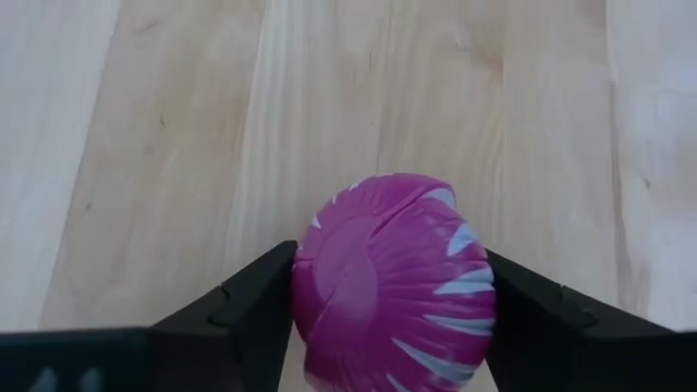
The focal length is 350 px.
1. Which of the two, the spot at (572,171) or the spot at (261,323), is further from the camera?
spot at (572,171)
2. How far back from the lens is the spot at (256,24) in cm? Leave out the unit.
12.5
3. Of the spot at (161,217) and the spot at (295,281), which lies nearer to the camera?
spot at (295,281)
